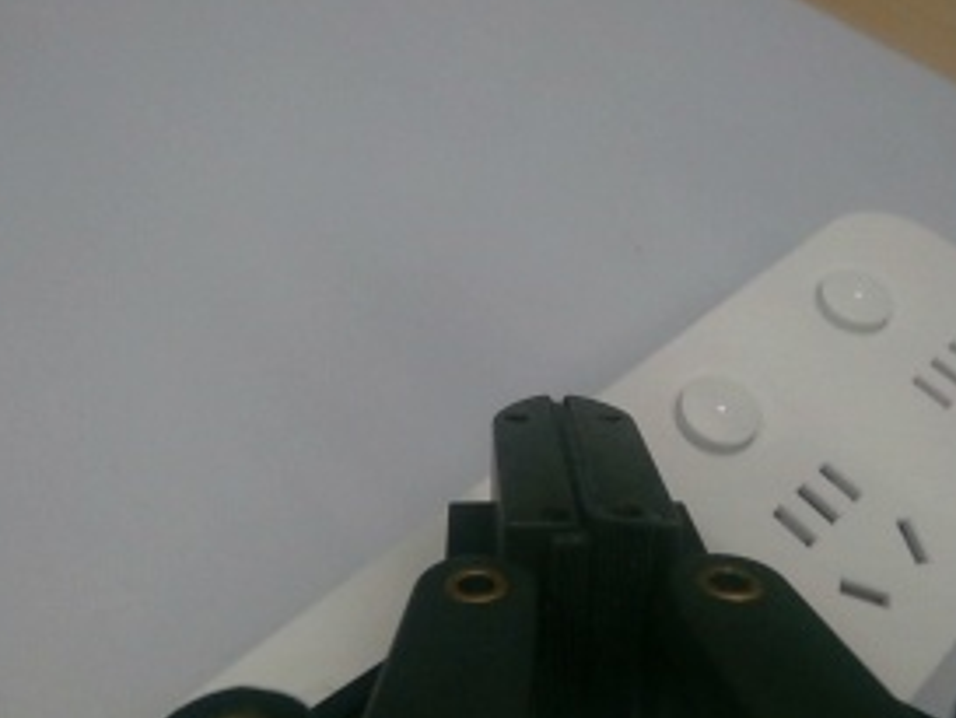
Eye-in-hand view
How broad is the round switch? Use meters. -> Something like 0.015 m.
